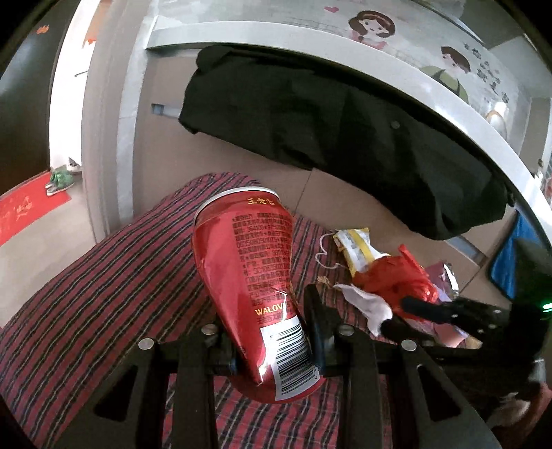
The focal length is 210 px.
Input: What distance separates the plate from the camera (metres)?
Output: Not found.
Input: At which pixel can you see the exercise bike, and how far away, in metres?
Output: No exercise bike in this image.
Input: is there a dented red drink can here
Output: Yes.
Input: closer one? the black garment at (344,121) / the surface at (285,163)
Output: The black garment at (344,121).
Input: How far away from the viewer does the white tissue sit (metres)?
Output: 0.238m.
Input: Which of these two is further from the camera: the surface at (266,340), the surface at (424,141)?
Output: The surface at (424,141).
